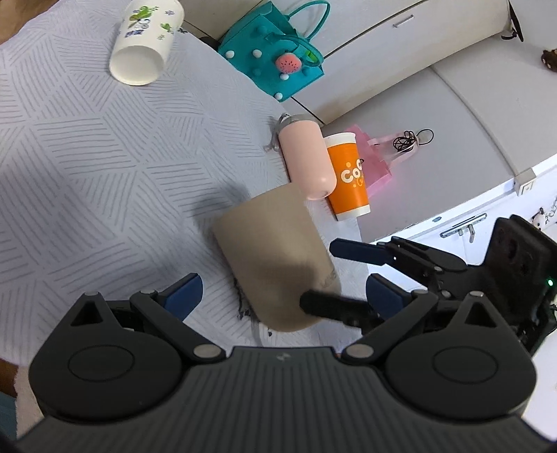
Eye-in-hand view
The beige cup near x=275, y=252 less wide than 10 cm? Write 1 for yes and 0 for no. 1
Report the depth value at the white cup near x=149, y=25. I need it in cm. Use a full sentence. The distance between the camera and the white cup near x=149, y=25 comes out to 15.4 cm.
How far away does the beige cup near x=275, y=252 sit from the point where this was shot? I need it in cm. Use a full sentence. The beige cup near x=275, y=252 appears at a camera distance of 17.2 cm.
